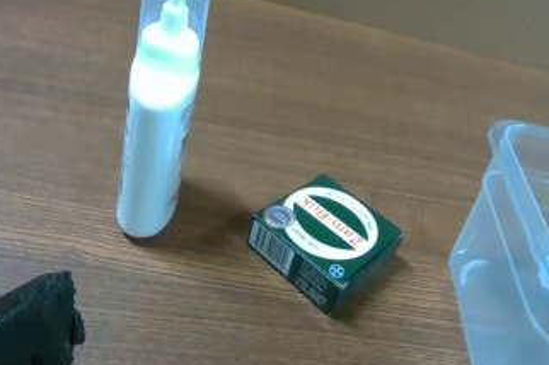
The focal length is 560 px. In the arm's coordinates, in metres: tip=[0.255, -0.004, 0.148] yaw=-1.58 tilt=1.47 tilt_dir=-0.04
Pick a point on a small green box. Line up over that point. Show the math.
Small green box: at (323, 239)
Going straight down, the gripper lands: below the picture
Error right in the picture ≈ 0.027 m
Error up in the picture ≈ 0.151 m
Picture right, in the arm's axes = (cos(yaw), sin(yaw)) = (cos(-1.58), sin(-1.58)) = (-0.009, -1.000)
Picture up, in the arm's axes = (-sin(yaw), cos(yaw)) = (1.000, -0.009)
Move = error right · picture right + error up · picture up = 0.027 · (-0.009, -1.000) + 0.151 · (1.000, -0.009) = (0.151, -0.028) m
Target = tip + move = (0.255, -0.004) + (0.151, -0.028) = (0.406, -0.032) m
Length of the move = √(0.151² + (-0.028)²) = 0.154 m
Lined up before the move (within 0.02 m)? 0.154 ≥ 0.02, so no
